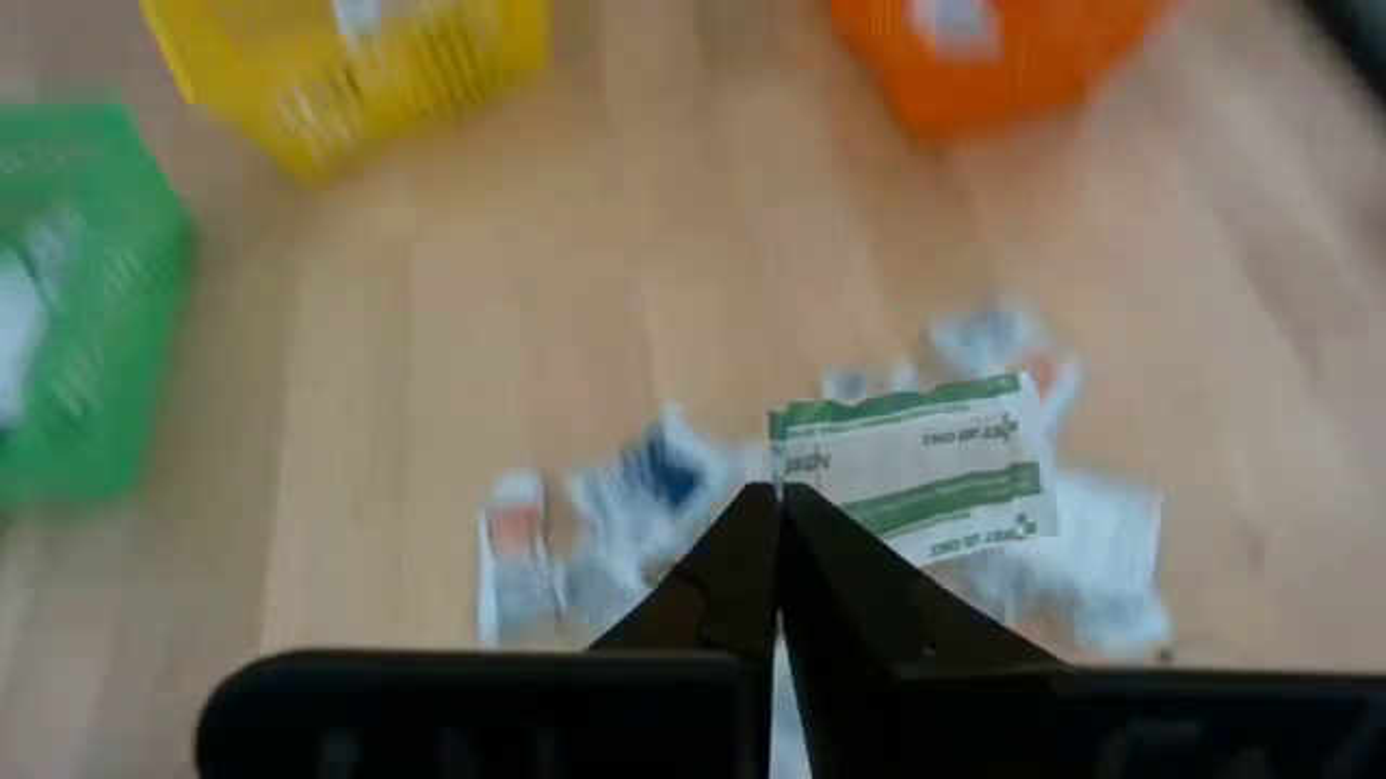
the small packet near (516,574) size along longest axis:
2 inches
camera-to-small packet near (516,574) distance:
9 inches
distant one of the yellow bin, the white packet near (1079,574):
the yellow bin
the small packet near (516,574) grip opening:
1 inch
